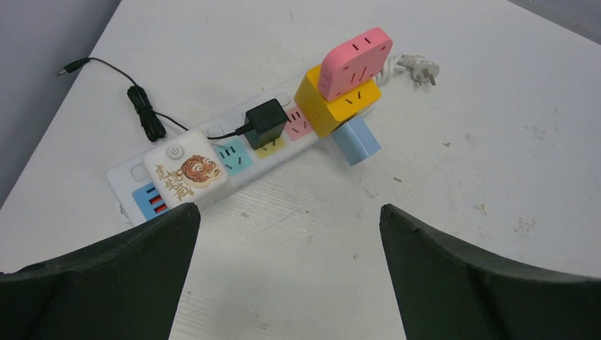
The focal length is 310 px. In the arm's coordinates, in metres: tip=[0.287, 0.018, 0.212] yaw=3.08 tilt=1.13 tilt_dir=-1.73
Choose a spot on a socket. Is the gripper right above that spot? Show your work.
Socket: pixel (234, 158)
Going straight down, the gripper lands at: (256, 229)
Gap right in the picture ≈ -0.029 m
Gap up in the picture ≈ 0.072 m
Picture right, in the arm's axes = (cos(yaw), sin(yaw)) = (cos(3.08), sin(3.08)) = (-0.998, 0.062)
Picture up, in the arm's axes = (-sin(yaw), cos(yaw)) = (-0.062, -0.998)
Move = gap right * picture right + gap up * picture up = -0.029 * (-0.998, 0.062) + 0.072 * (-0.062, -0.998) = (0.024, -0.074) m
Target = tip + move = (0.287, 0.018) + (0.024, -0.074) = (0.311, -0.056) m
Length of the move = sqrt(0.024^2 + (-0.074)^2) = 0.078 m
Lined up (within 0.02 m)? 0.078 >= 0.02, so no
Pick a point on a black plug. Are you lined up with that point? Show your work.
Black plug: pixel (266, 122)
Going straight down, the gripper lands at: (256, 229)
Gap right in the picture ≈ -0.002 m
Gap up in the picture ≈ 0.094 m
Picture right, in the arm's axes = (cos(yaw), sin(yaw)) = (cos(3.08), sin(3.08)) = (-0.998, 0.062)
Picture up, in the arm's axes = (-sin(yaw), cos(yaw)) = (-0.062, -0.998)
Move = gap right * picture right + gap up * picture up = -0.002 * (-0.998, 0.062) + 0.094 * (-0.062, -0.998) = (-0.004, -0.094) m
Target = tip + move = (0.287, 0.018) + (-0.004, -0.094) = (0.283, -0.076) m
Length of the move = sqrt((-0.004)^2 + (-0.094)^2) = 0.094 m
Lined up (within 0.02 m)? 0.094 >= 0.02, so no
